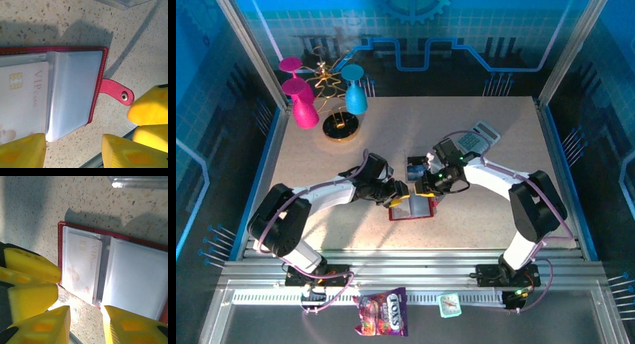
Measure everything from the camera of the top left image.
### The distance from the gripper fingertips to the card holder at x=100, y=77 is what (centimetres)?
10.3 cm.

